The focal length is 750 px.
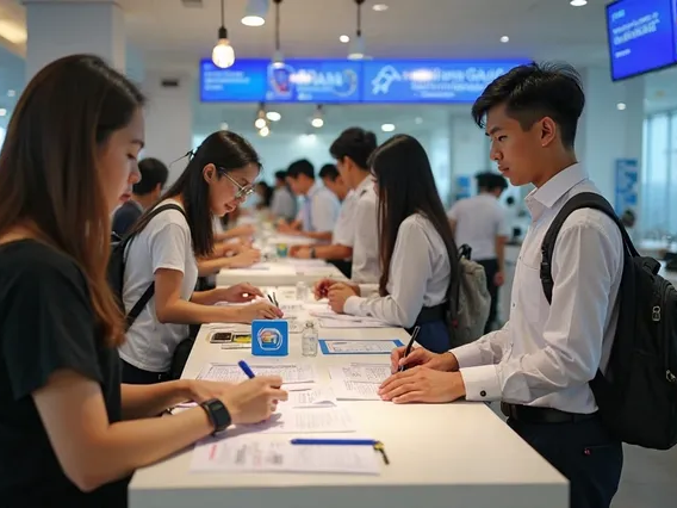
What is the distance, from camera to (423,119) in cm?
1706

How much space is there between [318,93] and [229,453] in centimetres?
695

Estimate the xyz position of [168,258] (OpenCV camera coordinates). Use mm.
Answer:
(-585, 14, 2553)

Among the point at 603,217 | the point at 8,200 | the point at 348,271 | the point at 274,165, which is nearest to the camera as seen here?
the point at 8,200

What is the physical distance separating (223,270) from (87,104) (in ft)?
11.1

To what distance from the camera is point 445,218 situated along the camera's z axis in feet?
10.3

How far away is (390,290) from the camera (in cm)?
322

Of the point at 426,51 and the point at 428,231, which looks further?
the point at 426,51

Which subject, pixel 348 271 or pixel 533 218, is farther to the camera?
pixel 348 271

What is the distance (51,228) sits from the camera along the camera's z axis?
128 cm

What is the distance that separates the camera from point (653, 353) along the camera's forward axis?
174 cm

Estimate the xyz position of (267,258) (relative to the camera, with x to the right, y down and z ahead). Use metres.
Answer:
(-0.54, 0.03, 5.66)

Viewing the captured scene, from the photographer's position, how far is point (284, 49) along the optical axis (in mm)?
8339

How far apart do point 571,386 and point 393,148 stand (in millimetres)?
1575

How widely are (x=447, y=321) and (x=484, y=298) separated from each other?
0.19 m

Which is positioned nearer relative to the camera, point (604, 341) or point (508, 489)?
point (508, 489)

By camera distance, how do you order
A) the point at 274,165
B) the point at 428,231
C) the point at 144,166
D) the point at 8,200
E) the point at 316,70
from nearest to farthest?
the point at 8,200 < the point at 428,231 < the point at 144,166 < the point at 316,70 < the point at 274,165

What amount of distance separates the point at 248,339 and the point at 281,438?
1.09 m

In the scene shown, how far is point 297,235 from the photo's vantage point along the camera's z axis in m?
8.37

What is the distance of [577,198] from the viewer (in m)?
1.80

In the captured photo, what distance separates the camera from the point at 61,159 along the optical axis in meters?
1.26

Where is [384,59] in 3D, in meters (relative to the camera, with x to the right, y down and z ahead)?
(0.53, -2.24, 8.67)

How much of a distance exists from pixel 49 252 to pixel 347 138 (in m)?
3.63
